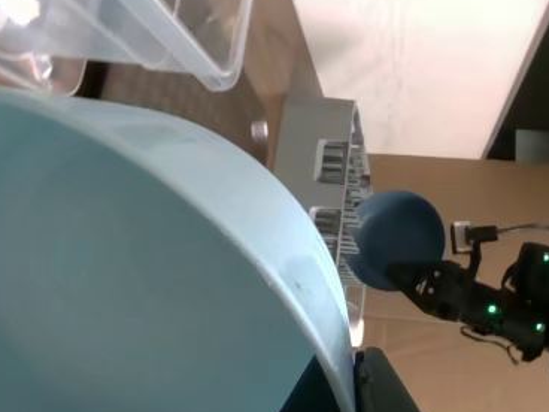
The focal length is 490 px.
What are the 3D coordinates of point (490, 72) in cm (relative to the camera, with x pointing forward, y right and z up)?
(79.5, 37.4, 23.3)

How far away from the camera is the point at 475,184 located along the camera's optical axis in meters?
1.145

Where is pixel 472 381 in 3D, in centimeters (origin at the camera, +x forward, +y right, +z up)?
(105.3, 44.9, -40.0)

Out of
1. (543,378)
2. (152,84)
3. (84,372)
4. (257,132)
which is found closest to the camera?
(84,372)

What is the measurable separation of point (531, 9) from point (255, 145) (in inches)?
17.22

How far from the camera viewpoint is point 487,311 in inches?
21.89

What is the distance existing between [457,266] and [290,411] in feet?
1.785

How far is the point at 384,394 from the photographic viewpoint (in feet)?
0.231

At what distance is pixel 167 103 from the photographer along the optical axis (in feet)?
1.236

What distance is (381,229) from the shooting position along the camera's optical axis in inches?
27.42

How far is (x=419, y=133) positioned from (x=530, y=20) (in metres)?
0.425

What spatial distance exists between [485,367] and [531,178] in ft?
1.539

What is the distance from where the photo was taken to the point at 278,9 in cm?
62.7

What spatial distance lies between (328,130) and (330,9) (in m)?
0.188

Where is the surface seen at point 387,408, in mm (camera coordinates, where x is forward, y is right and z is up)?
(67, 16, -29)

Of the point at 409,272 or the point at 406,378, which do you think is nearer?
the point at 409,272

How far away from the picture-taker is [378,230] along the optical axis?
697 mm

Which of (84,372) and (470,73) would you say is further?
(470,73)

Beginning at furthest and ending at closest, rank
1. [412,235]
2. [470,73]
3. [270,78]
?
[470,73], [412,235], [270,78]

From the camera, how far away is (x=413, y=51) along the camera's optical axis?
2.526 feet

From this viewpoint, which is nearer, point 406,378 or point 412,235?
point 412,235

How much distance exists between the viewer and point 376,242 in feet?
2.285

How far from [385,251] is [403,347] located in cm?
50.8
